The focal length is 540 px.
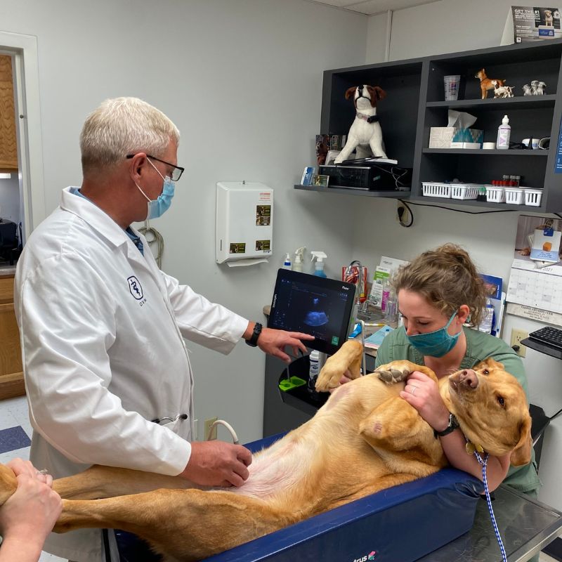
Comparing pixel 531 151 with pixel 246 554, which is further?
pixel 531 151

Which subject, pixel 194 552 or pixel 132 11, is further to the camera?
pixel 132 11

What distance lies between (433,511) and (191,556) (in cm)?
48

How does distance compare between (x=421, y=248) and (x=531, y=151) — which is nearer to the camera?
(x=531, y=151)

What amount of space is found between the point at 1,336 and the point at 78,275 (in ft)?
8.88

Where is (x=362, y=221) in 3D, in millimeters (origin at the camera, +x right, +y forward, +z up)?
(475, 3166, 348)

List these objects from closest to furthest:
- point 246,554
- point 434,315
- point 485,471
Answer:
point 246,554 < point 485,471 < point 434,315

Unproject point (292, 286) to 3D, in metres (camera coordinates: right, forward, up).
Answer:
(0.04, 1.99, -0.02)

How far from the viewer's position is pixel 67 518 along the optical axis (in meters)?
0.92

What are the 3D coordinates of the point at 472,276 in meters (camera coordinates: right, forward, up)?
(0.52, 1.46, 0.01)

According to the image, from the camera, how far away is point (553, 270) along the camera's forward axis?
2.28 metres

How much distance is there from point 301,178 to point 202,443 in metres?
1.98

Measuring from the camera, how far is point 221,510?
101 cm

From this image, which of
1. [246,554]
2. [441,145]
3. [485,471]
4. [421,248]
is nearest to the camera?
[246,554]

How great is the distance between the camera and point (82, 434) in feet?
3.47

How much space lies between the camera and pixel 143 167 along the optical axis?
132 cm

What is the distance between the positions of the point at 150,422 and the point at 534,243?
189 cm

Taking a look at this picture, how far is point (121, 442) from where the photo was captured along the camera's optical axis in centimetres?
106

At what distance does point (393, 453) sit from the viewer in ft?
3.85

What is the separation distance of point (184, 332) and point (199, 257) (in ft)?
3.05

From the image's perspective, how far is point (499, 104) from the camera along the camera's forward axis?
2.17m

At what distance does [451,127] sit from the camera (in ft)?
7.63

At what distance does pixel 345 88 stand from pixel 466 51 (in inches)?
30.8
